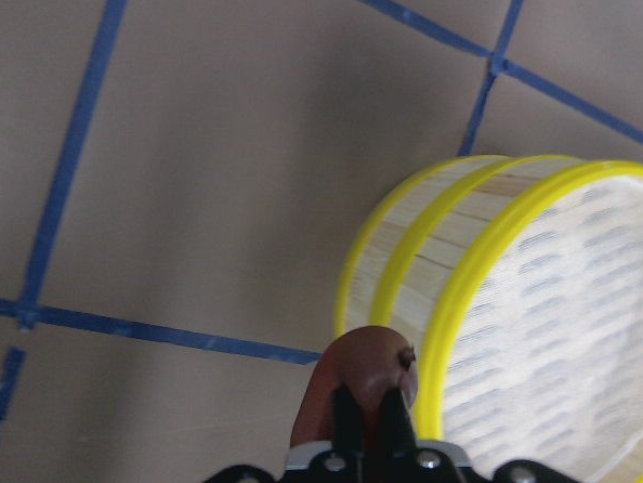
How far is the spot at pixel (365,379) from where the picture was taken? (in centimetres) 14.9 centimetres
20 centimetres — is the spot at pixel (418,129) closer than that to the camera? no
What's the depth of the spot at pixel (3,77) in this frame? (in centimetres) 26.1 centimetres
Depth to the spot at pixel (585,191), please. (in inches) 11.0 inches
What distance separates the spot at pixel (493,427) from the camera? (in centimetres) 30.1 centimetres
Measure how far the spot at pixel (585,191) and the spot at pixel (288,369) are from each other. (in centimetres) 21.7 centimetres
